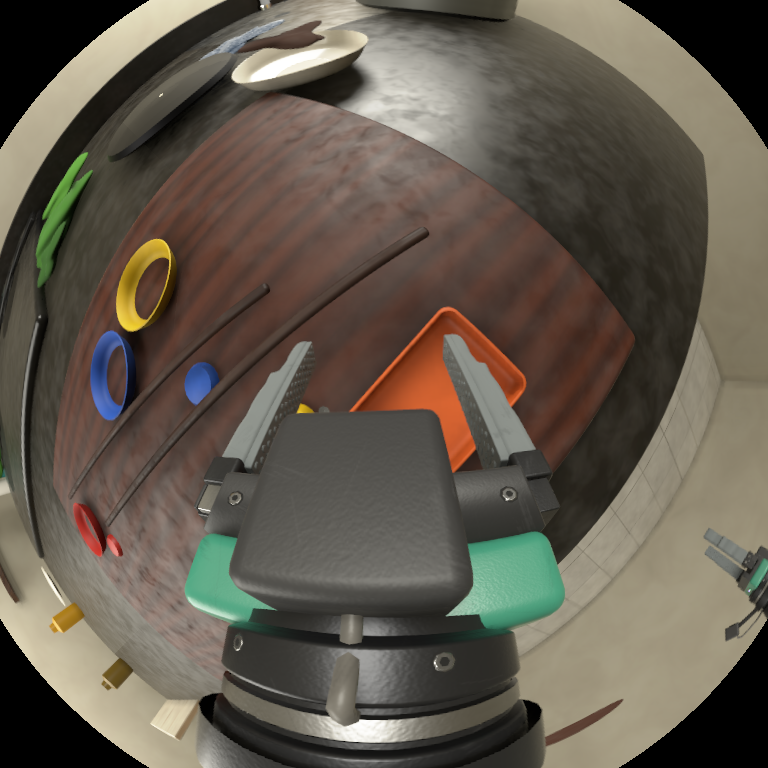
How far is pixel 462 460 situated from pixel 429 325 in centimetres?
10.3

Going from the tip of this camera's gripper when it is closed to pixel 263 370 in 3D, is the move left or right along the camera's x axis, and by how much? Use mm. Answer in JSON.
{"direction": "left", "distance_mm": 101}

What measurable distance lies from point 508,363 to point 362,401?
0.11 m

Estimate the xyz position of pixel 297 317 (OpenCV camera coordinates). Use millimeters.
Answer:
(-62, -48, 185)

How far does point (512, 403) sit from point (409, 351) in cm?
8.9

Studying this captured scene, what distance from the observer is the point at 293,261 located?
0.22m

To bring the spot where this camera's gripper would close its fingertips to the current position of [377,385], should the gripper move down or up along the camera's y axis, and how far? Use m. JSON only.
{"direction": "down", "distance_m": 0.023}

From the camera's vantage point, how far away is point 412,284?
212mm

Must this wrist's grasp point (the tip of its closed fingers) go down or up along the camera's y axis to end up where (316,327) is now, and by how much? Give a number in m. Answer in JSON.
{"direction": "up", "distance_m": 0.025}

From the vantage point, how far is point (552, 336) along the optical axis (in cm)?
20.8

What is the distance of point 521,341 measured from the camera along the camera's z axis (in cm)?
21.0

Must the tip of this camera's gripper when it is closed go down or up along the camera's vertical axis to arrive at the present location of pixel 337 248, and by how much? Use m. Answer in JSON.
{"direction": "up", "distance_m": 0.097}

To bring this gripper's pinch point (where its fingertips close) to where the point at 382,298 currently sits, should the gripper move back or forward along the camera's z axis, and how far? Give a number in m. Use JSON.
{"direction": "forward", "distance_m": 0.046}

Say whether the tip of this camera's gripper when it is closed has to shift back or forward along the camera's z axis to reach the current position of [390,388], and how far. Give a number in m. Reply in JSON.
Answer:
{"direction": "forward", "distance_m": 0.045}

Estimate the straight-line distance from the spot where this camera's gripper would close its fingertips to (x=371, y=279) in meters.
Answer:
0.08

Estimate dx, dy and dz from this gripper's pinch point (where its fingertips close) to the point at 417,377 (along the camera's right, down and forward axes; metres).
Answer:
(0.030, 0.016, 0.044)

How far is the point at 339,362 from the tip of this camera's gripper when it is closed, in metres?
0.06

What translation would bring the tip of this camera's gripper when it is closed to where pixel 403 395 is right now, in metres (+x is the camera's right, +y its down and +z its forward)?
(0.019, 0.031, 0.044)

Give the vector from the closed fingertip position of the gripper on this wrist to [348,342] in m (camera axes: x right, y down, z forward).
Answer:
(-0.025, -0.012, 0.048)

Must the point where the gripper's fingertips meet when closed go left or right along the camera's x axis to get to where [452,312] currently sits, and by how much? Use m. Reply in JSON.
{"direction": "right", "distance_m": 0.054}
